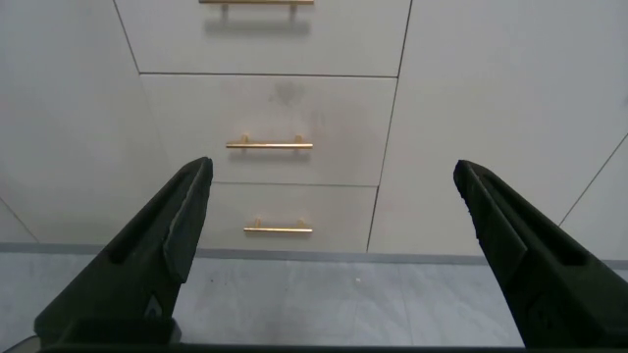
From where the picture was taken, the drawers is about 53.0 centimeters away.
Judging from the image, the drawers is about 38.8 centimeters long.
